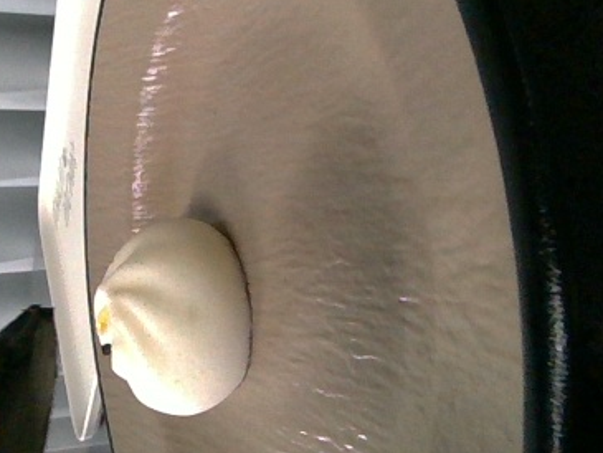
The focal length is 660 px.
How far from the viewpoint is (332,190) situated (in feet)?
0.49

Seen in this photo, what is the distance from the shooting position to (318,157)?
156mm

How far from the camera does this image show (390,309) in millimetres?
133

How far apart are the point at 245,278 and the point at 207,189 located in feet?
0.12

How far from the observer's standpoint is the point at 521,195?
0.222 ft

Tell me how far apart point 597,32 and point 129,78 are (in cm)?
16.0

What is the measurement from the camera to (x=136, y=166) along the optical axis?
0.791 feet

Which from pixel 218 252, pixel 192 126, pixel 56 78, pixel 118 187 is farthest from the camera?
pixel 56 78

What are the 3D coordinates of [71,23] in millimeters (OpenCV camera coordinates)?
(-180, -159, 489)

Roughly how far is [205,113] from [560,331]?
6.29 inches

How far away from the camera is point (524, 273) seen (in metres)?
0.07

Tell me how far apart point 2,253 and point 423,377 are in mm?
772

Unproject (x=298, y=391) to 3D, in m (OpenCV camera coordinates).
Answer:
(-0.001, 0.042, 0.173)

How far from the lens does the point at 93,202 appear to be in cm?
25.3

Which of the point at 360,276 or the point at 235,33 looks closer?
the point at 360,276

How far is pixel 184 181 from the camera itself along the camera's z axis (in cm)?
23.1

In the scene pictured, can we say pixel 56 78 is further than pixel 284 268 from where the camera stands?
Yes

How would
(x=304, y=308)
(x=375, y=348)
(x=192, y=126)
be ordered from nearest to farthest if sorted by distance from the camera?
1. (x=375, y=348)
2. (x=304, y=308)
3. (x=192, y=126)

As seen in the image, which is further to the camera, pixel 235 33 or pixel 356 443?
pixel 235 33

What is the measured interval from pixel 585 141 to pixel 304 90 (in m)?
0.07

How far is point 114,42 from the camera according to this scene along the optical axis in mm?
222

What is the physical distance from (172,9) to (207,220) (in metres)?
0.07

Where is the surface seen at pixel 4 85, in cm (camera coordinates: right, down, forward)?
(-29.1, -13.8, 60.5)
